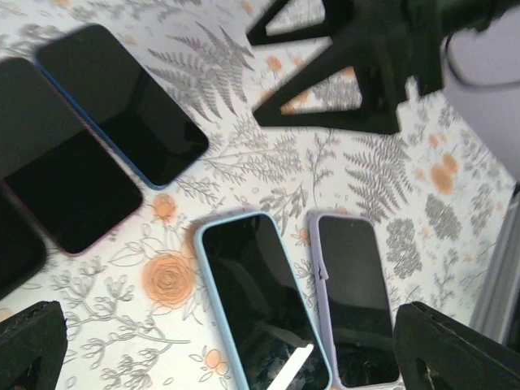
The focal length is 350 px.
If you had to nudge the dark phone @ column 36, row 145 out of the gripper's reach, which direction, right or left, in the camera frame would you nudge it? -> left
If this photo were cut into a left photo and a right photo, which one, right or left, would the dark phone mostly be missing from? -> right
